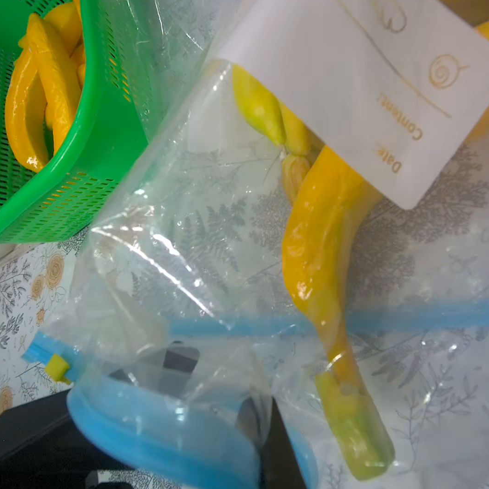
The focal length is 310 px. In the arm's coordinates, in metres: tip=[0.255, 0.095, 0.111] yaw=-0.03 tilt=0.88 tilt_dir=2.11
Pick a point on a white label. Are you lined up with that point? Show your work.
White label: pixel (389, 76)
Spot straight below the gripper: (351, 372)
Gap right in the picture ≈ 0.047 m
Gap up in the picture ≈ 0.092 m
Picture right, in the arm's axes = (cos(yaw), sin(yaw)) = (cos(-0.03), sin(-0.03)) = (1.000, -0.030)
Picture up, in the arm's axes = (-sin(yaw), cos(yaw)) = (0.030, 1.000)
Move = gap right × picture right + gap up × picture up = 0.047 × (1.000, -0.030) + 0.092 × (0.030, 1.000) = (0.050, 0.091) m
New position = tip + move = (0.255, 0.095) + (0.050, 0.091) = (0.305, 0.186) m
Length of the move = √(0.050² + 0.091²) = 0.104 m
Lined up (within 0.02 m)? 0.104 ≥ 0.02, so no
